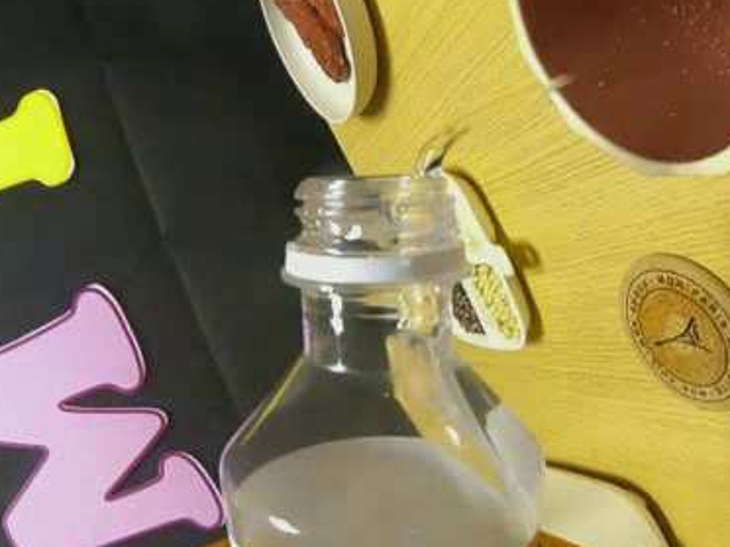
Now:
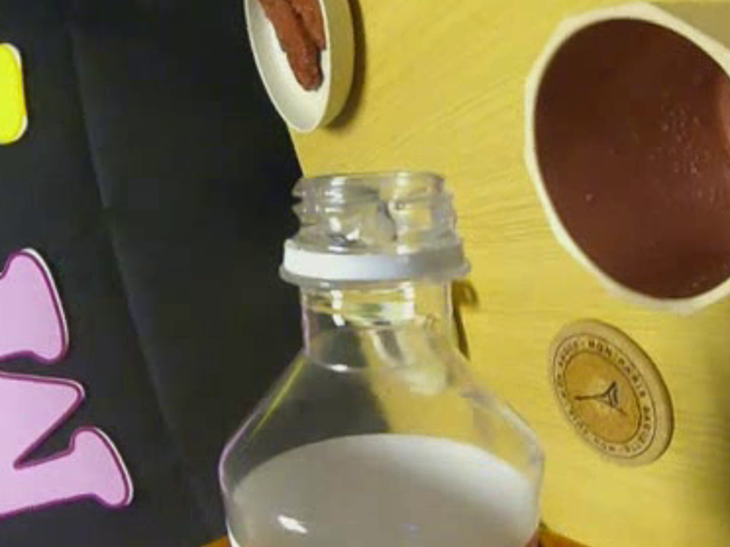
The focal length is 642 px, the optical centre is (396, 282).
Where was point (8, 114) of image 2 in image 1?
[55, 157]
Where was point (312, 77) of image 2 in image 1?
[340, 68]
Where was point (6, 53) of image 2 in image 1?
[43, 99]
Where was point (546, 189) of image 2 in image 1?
[552, 80]
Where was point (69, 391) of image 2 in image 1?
[152, 418]
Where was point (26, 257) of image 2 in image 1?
[93, 293]
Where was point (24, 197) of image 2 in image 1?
[82, 235]
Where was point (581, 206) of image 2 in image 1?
[594, 91]
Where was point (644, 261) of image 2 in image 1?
[668, 131]
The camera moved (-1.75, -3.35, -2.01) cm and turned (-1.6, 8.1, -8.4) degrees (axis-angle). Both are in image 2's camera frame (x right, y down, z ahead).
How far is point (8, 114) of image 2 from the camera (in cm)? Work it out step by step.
Same point in image 1: (55, 157)
Lens distortion: too large to triangulate
Estimated depth ≈ 66.7 cm
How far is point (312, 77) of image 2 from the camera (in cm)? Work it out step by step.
Same point in image 1: (340, 68)
Lens distortion: too large to triangulate
Estimated depth ≈ 56.7 cm
